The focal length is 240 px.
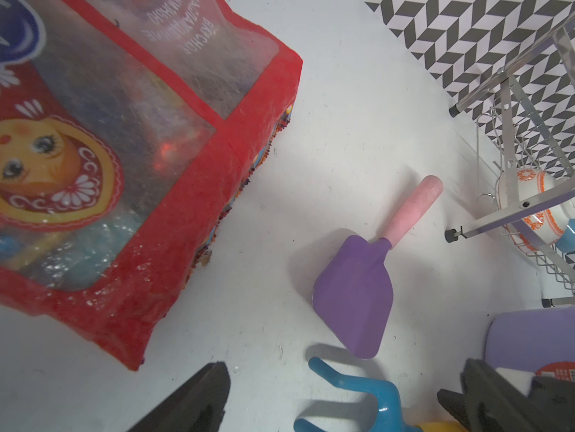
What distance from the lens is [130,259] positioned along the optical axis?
0.118 meters

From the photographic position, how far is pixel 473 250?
1.022ft

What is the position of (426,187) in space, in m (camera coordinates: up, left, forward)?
(0.032, -0.164, 0.261)

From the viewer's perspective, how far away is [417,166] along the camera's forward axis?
310 millimetres

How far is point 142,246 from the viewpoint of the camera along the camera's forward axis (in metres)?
0.121

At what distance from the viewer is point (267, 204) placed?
198mm

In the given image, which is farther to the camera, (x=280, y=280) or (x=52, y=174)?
(x=280, y=280)

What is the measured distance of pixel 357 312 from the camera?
195mm

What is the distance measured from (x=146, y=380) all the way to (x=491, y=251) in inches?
17.66

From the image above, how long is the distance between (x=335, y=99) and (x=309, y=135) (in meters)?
0.070

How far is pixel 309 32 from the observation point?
29.2cm

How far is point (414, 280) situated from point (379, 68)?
0.926 ft

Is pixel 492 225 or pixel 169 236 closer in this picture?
pixel 169 236

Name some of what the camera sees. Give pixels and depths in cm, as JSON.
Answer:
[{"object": "red snack packet", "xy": [112, 149], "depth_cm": 12.6}, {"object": "rake", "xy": [385, 394], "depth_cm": 17.0}]

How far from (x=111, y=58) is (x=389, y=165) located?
0.254 m

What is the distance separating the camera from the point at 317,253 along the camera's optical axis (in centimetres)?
20.4

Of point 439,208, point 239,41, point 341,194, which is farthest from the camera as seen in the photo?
point 439,208

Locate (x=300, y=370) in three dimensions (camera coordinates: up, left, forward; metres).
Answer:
(-0.104, -0.010, 0.169)
